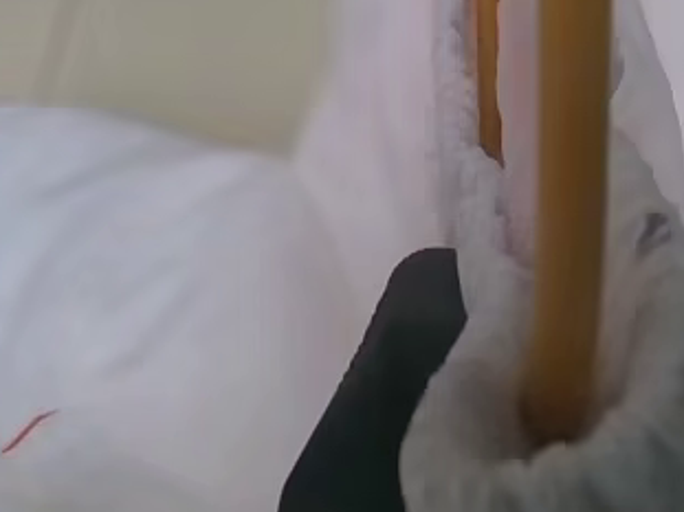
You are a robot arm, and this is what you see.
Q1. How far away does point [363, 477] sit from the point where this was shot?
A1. 7 cm

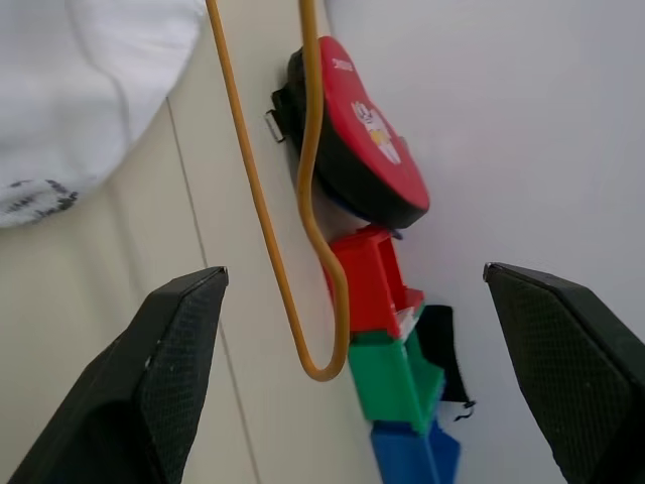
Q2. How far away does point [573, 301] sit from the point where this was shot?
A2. 7 cm

